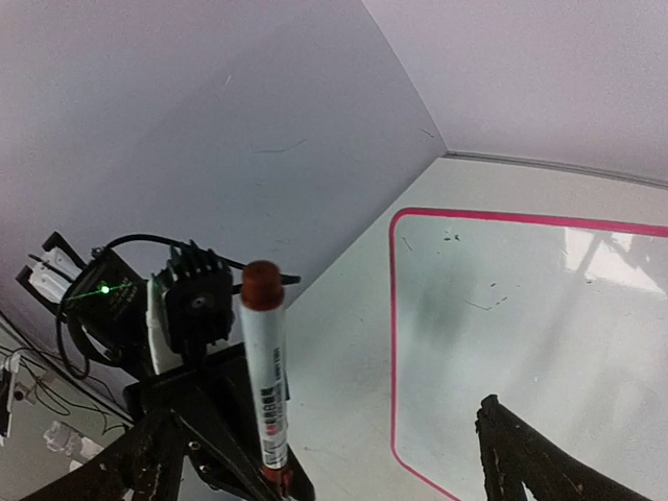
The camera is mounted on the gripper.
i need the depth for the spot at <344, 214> 33.0 inches
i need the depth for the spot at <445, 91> 29.8 inches
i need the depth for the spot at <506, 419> 3.2 inches
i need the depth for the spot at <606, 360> 6.9 inches
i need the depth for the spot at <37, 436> 21.8 inches
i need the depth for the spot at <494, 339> 10.0 inches
